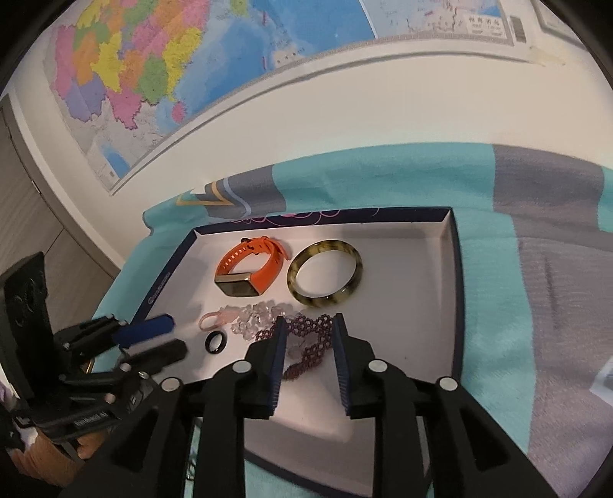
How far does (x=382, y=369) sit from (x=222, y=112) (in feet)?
1.031

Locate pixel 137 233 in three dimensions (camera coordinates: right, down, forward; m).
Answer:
(-0.596, -0.112, 0.660)

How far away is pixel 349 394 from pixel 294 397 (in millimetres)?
80

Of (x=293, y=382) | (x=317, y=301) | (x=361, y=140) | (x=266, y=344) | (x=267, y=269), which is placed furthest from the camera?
(x=361, y=140)

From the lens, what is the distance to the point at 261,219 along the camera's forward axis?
0.753ft

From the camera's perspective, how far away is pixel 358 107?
0.192 meters

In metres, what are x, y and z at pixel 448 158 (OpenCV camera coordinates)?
(0.136, -0.103, 0.179)

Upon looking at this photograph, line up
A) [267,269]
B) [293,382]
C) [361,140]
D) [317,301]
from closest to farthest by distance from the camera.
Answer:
[293,382] < [317,301] < [267,269] < [361,140]

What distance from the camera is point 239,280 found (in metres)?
0.188

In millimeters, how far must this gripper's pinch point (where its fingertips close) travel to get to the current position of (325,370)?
33

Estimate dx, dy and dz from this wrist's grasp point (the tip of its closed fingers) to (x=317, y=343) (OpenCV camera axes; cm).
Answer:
(0.5, 1.5, 1.8)

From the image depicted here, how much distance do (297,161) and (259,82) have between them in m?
0.107

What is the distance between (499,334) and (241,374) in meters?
0.145

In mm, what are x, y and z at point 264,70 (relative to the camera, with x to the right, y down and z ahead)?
(-46, -207, 183)

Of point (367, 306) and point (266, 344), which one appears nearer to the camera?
point (266, 344)

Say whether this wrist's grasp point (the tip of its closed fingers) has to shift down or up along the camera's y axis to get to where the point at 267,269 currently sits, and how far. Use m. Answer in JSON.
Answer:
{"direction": "up", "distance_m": 0.032}

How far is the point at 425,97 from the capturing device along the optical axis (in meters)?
0.157

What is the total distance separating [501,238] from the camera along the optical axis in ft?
0.449

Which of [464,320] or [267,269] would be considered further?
[267,269]

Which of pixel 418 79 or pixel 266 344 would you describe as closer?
pixel 266 344

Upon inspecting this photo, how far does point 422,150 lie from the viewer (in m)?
0.191

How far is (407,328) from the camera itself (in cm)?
13.5

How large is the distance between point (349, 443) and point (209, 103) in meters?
0.366

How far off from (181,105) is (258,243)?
0.242m

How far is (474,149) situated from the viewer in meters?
0.163

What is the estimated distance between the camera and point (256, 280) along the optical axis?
0.190m

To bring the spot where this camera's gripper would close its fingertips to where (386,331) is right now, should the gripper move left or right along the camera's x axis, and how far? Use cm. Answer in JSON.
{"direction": "right", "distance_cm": 4.9}
